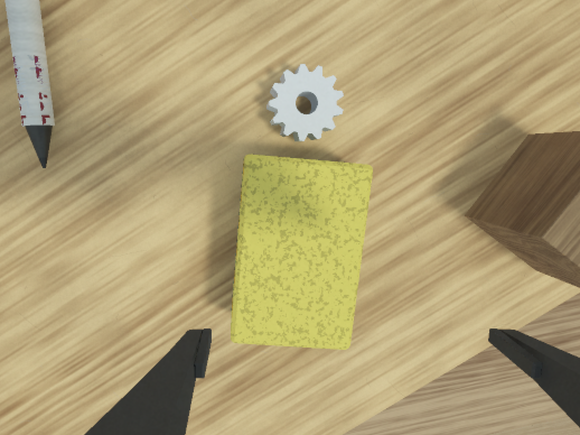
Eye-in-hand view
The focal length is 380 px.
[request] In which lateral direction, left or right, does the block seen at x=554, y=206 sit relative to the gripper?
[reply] Looks like right.
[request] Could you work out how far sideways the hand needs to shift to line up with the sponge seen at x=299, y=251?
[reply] Roughly 0.005 m left.
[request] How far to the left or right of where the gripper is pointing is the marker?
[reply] Probably 0.136 m left.
